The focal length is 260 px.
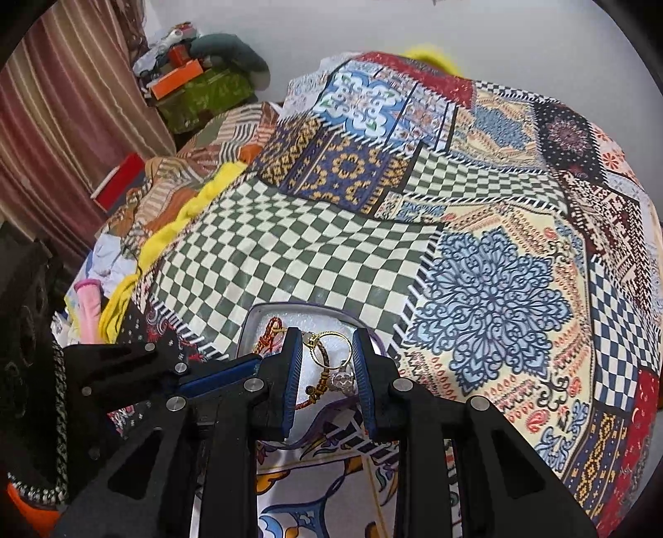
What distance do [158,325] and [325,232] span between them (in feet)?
0.66

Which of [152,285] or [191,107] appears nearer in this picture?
[152,285]

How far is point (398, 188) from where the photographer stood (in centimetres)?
28.4

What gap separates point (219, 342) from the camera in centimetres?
20.5

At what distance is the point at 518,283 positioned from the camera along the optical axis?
0.516 feet

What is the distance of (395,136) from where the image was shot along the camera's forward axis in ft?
1.01

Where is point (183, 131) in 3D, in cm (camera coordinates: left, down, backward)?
(85.9, -87.7, -122.7)

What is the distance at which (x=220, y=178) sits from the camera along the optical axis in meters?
0.41

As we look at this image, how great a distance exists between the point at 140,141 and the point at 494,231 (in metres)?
1.82

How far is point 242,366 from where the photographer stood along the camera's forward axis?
0.427 ft

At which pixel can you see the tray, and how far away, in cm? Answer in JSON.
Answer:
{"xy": [265, 315], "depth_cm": 17.5}

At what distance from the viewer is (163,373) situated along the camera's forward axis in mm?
110

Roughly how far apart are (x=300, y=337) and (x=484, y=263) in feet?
0.51

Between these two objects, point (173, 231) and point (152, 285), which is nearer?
point (152, 285)

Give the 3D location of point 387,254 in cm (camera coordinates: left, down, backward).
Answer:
(-5.3, -1.6, -20.7)

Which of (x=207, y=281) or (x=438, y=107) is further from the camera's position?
(x=438, y=107)

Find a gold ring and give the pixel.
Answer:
(332, 347)

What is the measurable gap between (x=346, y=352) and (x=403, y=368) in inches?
1.70

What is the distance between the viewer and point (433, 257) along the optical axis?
0.623ft
